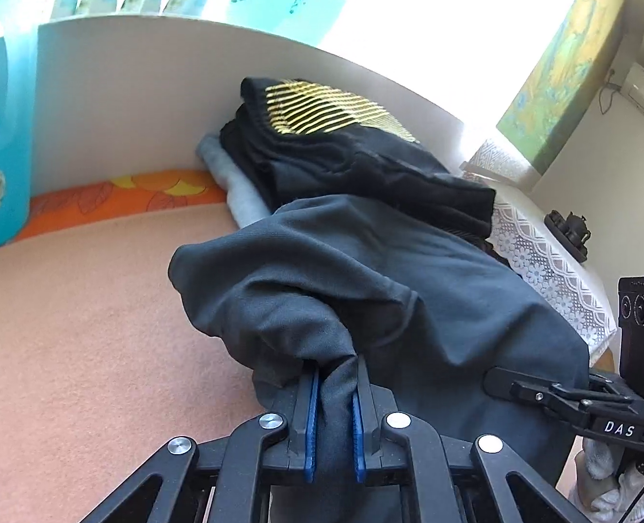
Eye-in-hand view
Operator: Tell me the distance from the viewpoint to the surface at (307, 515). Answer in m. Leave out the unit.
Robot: 0.090
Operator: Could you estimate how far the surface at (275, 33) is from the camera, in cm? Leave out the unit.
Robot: 27.2
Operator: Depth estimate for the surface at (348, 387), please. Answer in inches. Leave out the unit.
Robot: 3.8
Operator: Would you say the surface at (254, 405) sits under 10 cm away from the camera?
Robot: No
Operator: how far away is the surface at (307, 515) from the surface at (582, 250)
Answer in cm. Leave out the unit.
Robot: 118.7
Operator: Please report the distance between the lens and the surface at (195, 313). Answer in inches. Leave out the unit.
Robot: 5.4
